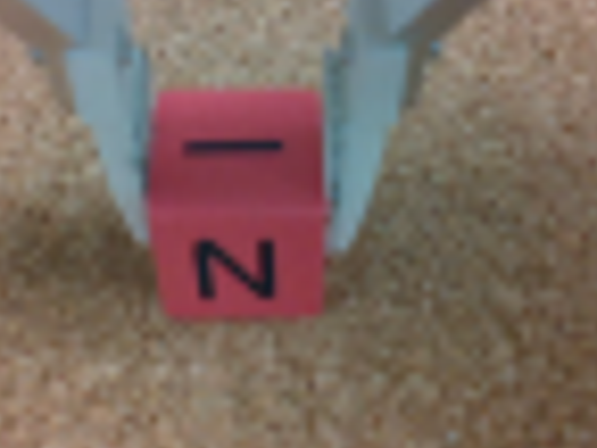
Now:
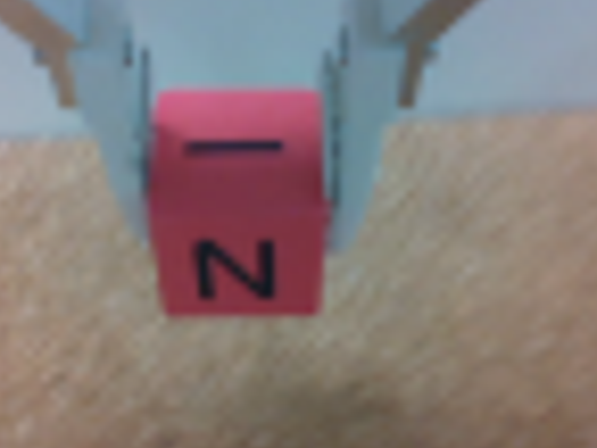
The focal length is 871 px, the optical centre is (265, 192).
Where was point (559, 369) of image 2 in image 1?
out of view
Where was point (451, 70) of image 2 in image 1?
out of view
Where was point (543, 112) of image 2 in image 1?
out of view
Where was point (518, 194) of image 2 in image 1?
out of view
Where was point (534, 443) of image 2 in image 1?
out of view
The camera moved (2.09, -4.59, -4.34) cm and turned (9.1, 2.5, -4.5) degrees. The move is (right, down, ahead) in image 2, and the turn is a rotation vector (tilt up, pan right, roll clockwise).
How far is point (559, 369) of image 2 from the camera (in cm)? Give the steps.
Same point in image 1: out of view, so can't triangulate
Estimated depth ≈ 29.1 cm
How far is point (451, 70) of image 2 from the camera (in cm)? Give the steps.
Same point in image 1: out of view, so can't triangulate
Estimated depth ≈ 38.5 cm
